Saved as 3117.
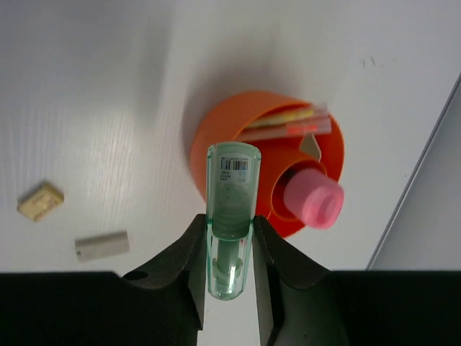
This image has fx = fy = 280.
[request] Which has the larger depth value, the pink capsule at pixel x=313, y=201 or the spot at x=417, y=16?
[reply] the spot at x=417, y=16
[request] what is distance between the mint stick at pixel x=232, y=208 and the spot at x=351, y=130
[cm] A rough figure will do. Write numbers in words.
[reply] thirty-four centimetres
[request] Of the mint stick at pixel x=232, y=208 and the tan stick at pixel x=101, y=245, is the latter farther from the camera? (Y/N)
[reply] Y
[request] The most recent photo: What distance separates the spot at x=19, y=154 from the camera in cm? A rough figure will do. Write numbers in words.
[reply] twenty-five centimetres
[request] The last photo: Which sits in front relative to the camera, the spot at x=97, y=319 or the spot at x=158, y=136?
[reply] the spot at x=97, y=319
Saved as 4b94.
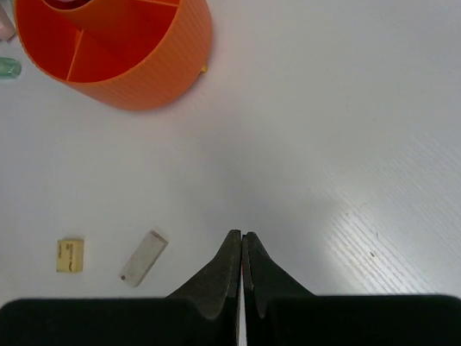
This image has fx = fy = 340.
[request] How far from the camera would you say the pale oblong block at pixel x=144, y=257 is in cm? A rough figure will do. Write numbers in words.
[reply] thirty-three centimetres
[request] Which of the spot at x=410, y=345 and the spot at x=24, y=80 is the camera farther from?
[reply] the spot at x=24, y=80
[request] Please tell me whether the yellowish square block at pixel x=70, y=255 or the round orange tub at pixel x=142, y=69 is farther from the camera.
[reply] the yellowish square block
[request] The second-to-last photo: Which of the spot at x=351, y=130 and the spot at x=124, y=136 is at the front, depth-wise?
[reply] the spot at x=124, y=136
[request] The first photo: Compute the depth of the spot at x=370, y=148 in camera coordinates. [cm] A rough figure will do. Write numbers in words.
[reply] forty-five centimetres
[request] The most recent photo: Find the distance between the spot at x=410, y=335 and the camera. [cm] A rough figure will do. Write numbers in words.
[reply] three centimetres
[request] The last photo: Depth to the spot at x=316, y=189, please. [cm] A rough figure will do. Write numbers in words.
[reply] thirty centimetres
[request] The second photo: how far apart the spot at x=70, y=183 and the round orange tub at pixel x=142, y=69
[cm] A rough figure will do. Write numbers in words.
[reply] seventeen centimetres
